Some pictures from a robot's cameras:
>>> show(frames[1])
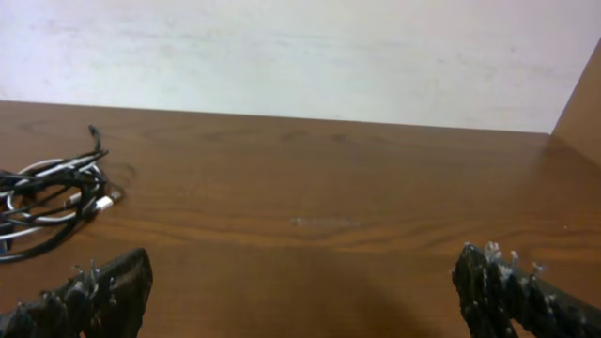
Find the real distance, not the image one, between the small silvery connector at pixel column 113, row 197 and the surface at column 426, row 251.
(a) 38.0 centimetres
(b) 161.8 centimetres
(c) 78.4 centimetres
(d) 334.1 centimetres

(a) 38.0 centimetres

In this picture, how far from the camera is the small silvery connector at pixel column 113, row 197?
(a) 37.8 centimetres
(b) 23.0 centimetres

(a) 37.8 centimetres

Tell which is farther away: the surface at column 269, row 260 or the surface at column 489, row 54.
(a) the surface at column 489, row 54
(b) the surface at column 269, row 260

(a) the surface at column 489, row 54

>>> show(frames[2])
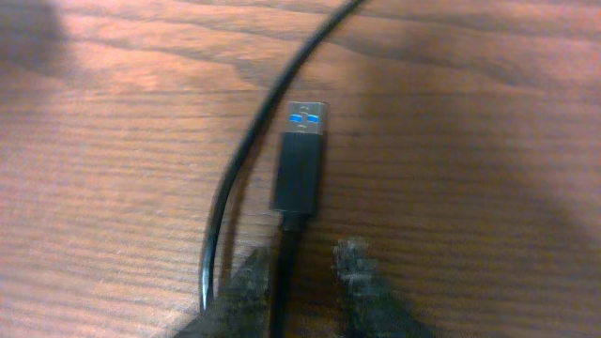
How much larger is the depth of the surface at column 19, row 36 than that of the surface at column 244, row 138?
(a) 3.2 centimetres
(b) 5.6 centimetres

(a) 3.2 centimetres

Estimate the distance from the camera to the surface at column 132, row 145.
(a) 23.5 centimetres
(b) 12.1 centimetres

(b) 12.1 centimetres

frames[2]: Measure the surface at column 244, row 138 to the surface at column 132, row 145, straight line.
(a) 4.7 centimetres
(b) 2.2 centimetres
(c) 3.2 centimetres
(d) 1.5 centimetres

(a) 4.7 centimetres

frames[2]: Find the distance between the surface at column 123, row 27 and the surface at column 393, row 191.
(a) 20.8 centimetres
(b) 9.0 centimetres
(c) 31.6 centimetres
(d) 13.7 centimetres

(d) 13.7 centimetres

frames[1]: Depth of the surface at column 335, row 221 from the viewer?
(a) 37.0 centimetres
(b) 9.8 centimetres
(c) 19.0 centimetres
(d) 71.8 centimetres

(a) 37.0 centimetres

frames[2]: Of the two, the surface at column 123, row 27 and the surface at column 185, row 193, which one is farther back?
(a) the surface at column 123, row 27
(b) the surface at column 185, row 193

(a) the surface at column 123, row 27

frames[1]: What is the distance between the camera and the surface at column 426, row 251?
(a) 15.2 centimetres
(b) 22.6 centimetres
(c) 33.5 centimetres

(c) 33.5 centimetres

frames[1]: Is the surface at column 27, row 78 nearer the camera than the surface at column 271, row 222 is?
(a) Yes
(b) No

(b) No

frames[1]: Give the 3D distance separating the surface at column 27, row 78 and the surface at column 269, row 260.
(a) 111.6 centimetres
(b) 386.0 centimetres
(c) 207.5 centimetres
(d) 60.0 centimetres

(d) 60.0 centimetres

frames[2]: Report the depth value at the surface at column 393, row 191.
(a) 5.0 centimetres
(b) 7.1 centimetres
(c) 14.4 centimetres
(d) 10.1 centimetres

(d) 10.1 centimetres

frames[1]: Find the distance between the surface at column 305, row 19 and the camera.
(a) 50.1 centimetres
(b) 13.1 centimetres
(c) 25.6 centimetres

(a) 50.1 centimetres

